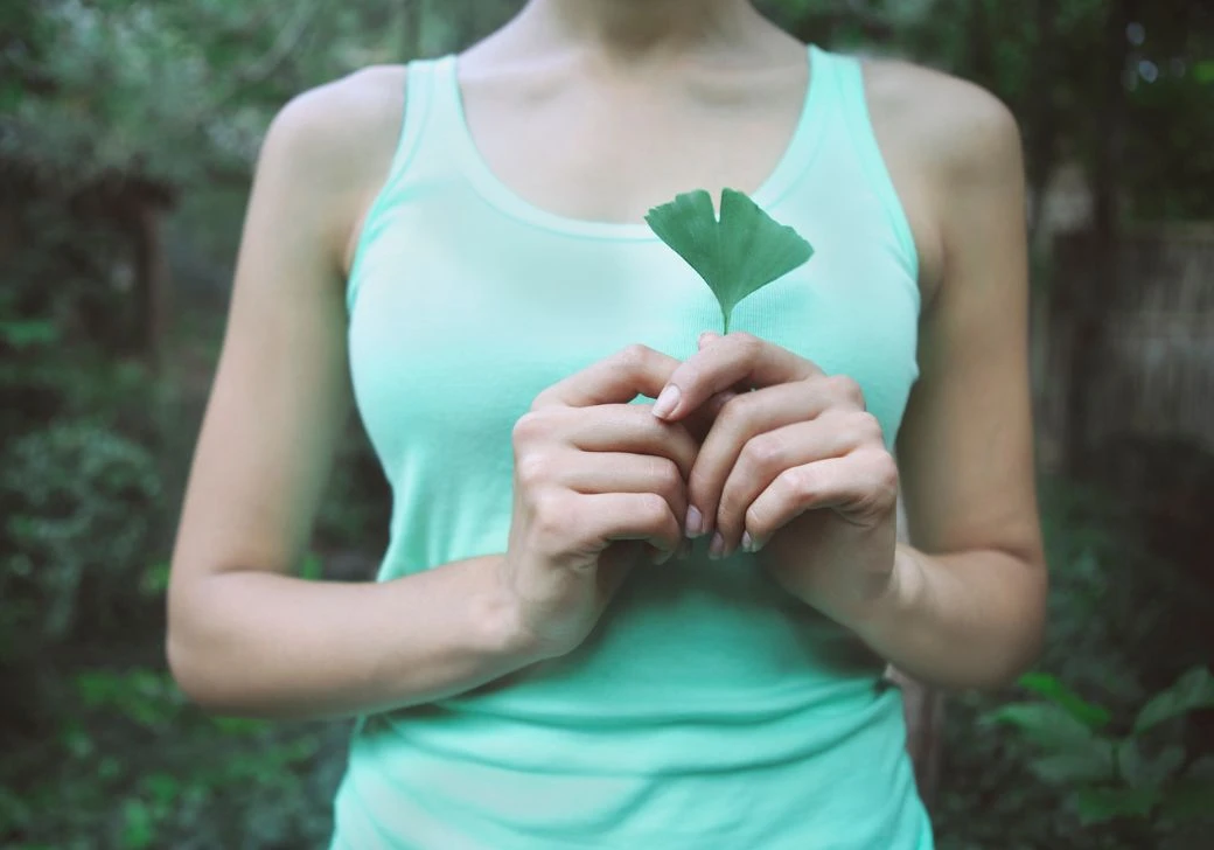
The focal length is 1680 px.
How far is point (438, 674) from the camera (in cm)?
73.9
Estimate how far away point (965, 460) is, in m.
0.813
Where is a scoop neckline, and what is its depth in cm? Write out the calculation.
Position in the image: (635, 230)
Edges: (467, 175), (814, 146)
Apparent span = √((814 - 467)² + (175 - 146)²) = 348 px
Actual span ≈ 16.0 cm
Distance from the camera = focal length × actual span / apparent span = 1680 × 16.0 / 348 = 77.2 cm
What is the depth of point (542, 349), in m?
0.744
